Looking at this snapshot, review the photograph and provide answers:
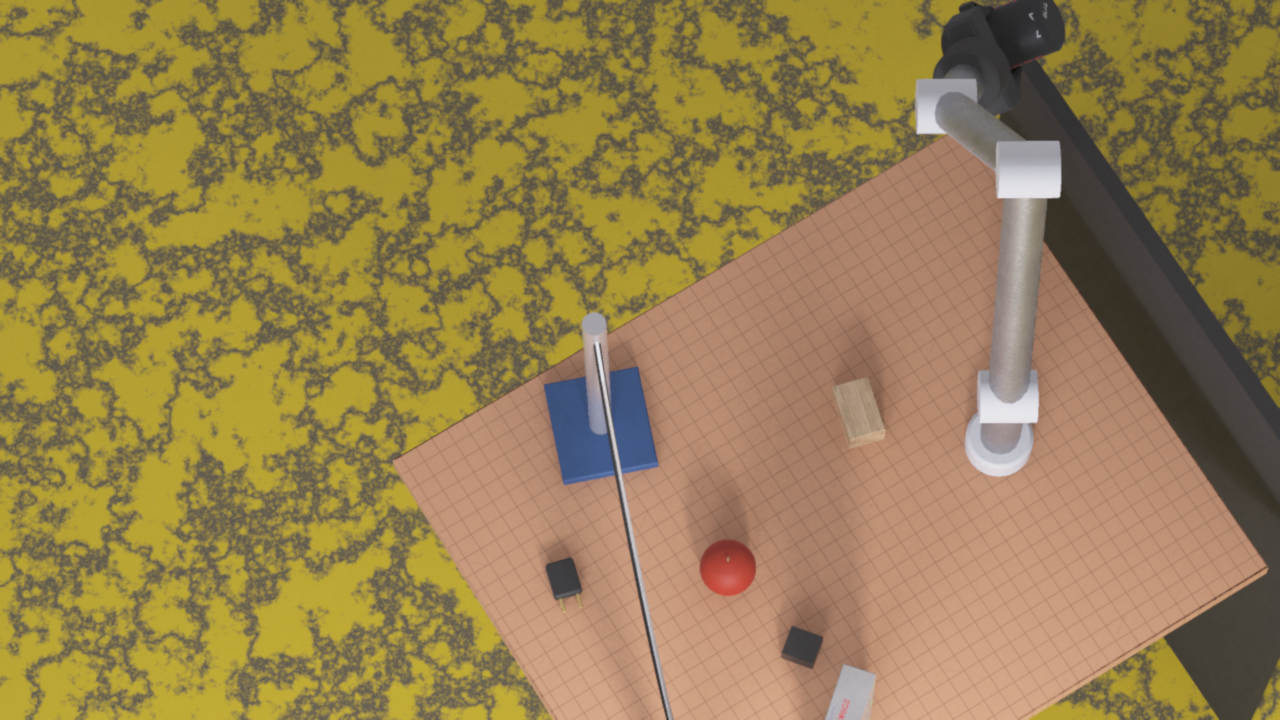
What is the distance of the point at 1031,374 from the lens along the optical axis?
5.06 meters

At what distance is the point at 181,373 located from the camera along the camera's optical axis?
20.413 ft

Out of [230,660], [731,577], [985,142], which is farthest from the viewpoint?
[230,660]

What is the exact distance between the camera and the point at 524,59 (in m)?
6.35

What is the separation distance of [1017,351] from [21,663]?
168.6 cm

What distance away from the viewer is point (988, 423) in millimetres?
5128

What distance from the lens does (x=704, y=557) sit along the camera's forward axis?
516.2 cm

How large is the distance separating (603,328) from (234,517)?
4.449 feet

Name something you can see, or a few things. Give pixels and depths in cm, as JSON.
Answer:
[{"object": "block", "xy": [802, 647], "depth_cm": 515.1}]

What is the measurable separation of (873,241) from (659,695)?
22.58 inches

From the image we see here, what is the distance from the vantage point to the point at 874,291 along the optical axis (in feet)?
17.39

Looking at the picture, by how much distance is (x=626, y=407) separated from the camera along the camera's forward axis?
17.216 feet

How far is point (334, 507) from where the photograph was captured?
20.217ft

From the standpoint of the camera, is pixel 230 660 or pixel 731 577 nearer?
pixel 731 577

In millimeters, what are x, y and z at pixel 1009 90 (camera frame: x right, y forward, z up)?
(392, 5059, 286)

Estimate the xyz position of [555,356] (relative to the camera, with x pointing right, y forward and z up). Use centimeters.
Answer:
(-11.0, 622.3, 0.5)

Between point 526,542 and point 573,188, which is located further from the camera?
point 573,188

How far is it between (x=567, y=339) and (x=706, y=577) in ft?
3.66
